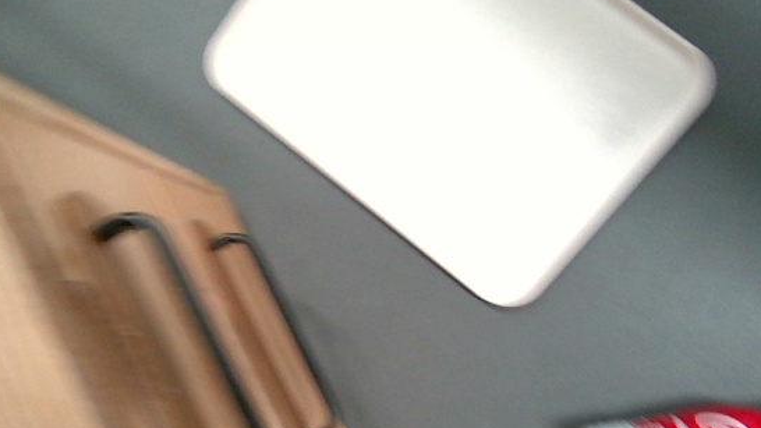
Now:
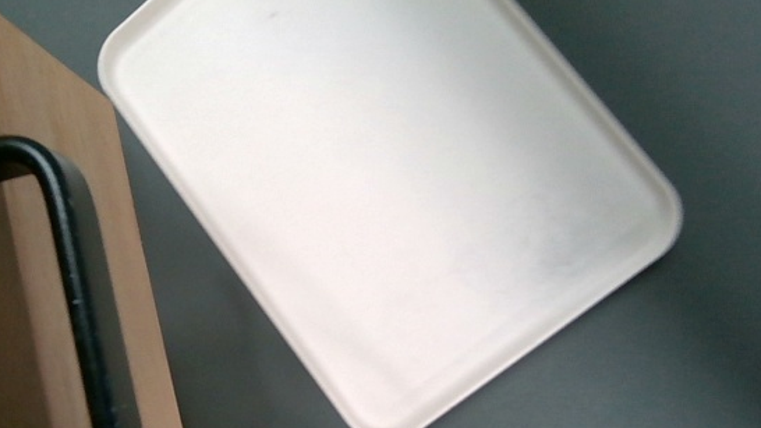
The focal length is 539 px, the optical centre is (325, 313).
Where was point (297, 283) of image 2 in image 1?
[414, 203]
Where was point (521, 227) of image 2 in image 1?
[582, 112]
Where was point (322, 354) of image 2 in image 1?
[448, 253]
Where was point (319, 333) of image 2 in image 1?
[441, 238]
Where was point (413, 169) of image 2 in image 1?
[484, 89]
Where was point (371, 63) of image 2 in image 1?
[429, 15]
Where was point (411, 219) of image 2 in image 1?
[492, 129]
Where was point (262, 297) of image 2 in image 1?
[389, 222]
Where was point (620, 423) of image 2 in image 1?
[698, 242]
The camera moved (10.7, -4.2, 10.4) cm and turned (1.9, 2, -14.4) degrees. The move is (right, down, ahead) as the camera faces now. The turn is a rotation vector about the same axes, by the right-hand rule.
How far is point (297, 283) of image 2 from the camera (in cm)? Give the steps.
Same point in image 1: (414, 203)
Lens distortion: small
Without the rotation = (414, 203) rotated by (-1.9, -2, 14.4) degrees = (417, 245)
Parallax in x = 417 - 297 = 120 px
Pixels from centre = 417 - 325 = 92 px
Depth = (focal length × move right - pixels from centre × move ahead) / parallax = (539 × 10.7 - 92 × 10.4) / 120 = (5767.3 - 956.8) / 120 = 4810.5 / 120 = 40.1 cm
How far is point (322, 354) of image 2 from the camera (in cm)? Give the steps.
Same point in image 1: (448, 253)
Lens distortion: small
Without the rotation = (448, 253) rotated by (-1.9, -2, 14.4) degrees = (437, 301)
Parallax in x = 437 - 322 = 115 px
Pixels from centre = 437 - 325 = 112 px
Depth = (focal length × move right - pixels from centre × move ahead) / parallax = (539 × 10.7 - 112 × 10.4) / 115 = (5767.3 - 1164.8) / 115 = 4602.5 / 115 = 40.0 cm
